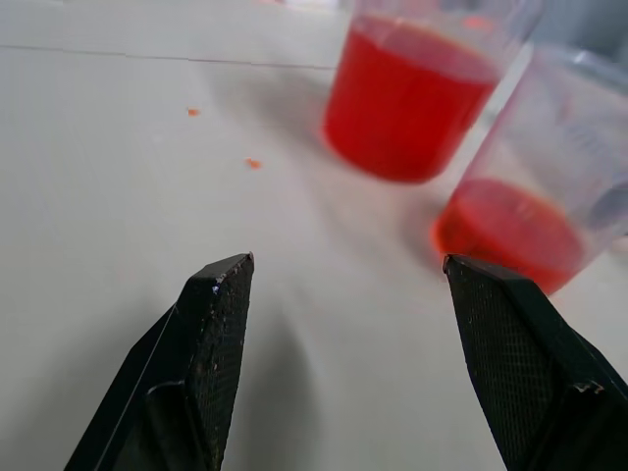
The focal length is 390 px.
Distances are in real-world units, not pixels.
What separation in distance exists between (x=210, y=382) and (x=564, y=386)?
58 millimetres

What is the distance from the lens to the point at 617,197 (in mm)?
141

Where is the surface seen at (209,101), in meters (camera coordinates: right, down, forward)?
(-0.068, -0.089, 0.252)

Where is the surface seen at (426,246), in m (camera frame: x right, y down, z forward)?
(0.061, 0.005, 0.209)

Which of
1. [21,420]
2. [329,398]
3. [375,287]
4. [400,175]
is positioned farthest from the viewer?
[400,175]

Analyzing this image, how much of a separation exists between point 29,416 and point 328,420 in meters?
0.083

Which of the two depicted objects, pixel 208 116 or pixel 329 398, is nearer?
pixel 329 398

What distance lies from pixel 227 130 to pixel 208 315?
185 mm

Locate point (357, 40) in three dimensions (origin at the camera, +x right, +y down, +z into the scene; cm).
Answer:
(2.4, -10.6, 20.8)

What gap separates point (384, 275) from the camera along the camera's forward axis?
0.182 m

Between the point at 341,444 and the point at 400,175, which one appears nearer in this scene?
the point at 341,444

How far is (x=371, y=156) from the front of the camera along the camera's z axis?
221mm

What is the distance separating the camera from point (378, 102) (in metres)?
0.206

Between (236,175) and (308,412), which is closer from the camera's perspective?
(308,412)

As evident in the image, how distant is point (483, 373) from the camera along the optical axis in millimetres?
80

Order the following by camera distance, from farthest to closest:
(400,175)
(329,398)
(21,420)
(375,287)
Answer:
(400,175), (375,287), (329,398), (21,420)

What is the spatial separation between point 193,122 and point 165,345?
0.192 metres

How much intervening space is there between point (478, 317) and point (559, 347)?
22mm

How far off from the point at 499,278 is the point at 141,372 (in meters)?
0.069

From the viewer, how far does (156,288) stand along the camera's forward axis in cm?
14.1

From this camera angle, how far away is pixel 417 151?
21.5 centimetres

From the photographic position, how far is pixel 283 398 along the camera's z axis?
123mm

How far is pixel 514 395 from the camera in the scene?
0.227 ft
